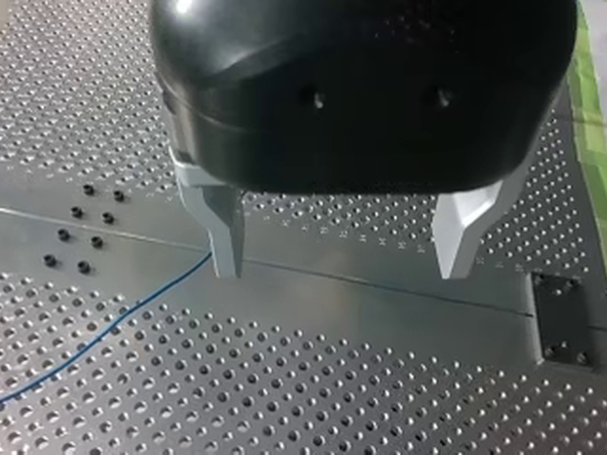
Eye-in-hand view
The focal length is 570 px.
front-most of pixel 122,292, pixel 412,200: pixel 122,292
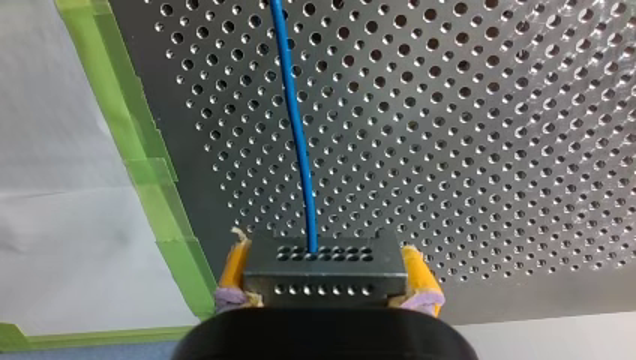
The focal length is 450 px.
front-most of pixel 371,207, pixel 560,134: pixel 560,134
